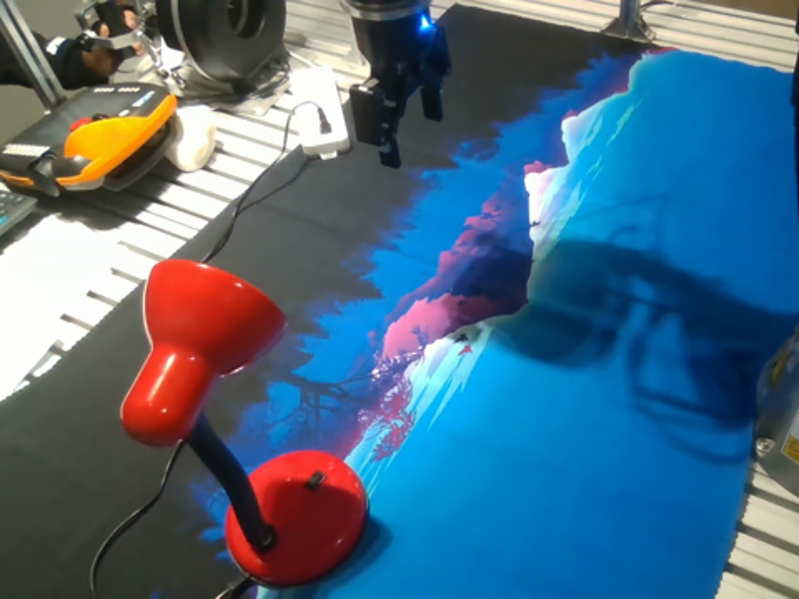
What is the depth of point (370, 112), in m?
0.731
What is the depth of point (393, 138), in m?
0.778
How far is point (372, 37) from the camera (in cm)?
70.9
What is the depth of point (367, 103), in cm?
72.6
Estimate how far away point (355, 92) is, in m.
0.724
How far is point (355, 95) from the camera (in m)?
0.727
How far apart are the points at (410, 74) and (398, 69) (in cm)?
1.3
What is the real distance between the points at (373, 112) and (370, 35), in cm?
6.9
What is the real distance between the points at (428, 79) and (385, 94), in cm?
5.7
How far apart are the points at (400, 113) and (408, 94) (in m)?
0.028
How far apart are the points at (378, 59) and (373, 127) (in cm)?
6.3
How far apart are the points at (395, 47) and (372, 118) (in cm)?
7.0
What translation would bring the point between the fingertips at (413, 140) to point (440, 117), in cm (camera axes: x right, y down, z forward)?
2.7, -3.0, 1.9
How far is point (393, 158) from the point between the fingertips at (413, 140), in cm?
5.0
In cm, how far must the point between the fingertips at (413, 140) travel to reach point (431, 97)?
5.2
